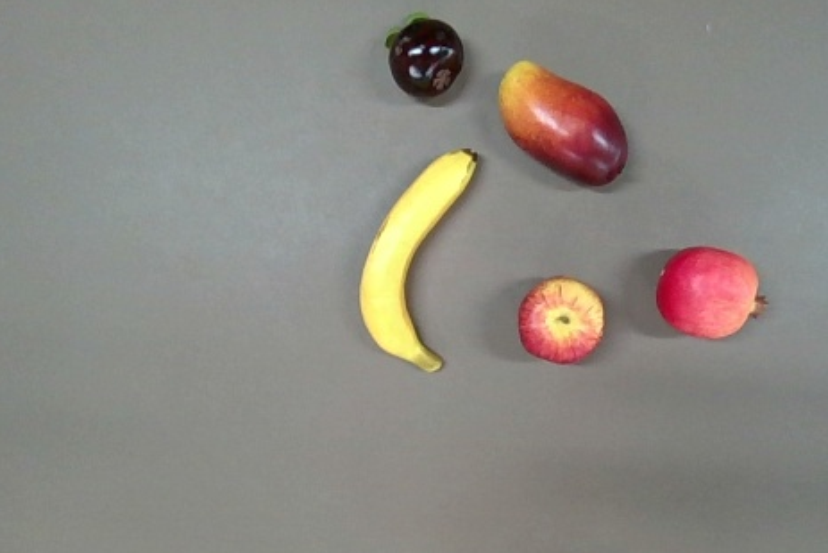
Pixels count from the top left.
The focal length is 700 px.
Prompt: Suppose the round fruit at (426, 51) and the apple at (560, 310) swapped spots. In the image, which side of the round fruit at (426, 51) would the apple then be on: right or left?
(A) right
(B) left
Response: B

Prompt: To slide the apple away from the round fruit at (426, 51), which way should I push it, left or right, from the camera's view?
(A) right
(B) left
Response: A

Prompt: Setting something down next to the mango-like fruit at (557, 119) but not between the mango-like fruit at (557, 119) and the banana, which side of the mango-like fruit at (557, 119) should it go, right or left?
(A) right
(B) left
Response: A

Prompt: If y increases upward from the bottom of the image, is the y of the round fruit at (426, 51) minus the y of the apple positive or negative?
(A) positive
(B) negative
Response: A

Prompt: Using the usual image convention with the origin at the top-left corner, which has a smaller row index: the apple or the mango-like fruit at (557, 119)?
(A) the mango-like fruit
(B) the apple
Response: A

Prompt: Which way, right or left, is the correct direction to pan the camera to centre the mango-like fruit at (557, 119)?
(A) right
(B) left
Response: A

